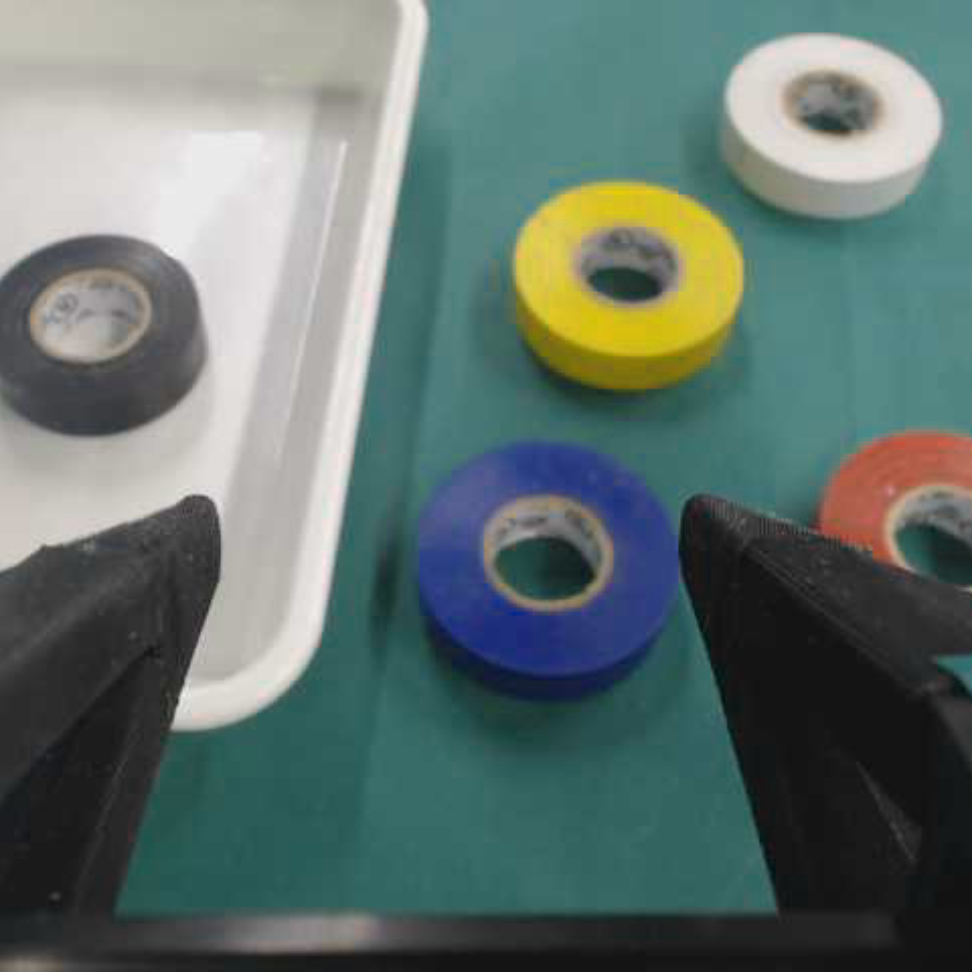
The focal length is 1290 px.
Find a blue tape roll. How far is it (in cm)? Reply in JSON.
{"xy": [535, 649], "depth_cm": 34.6}
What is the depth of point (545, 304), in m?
0.409
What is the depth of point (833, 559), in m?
0.128
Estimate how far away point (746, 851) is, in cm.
33.5
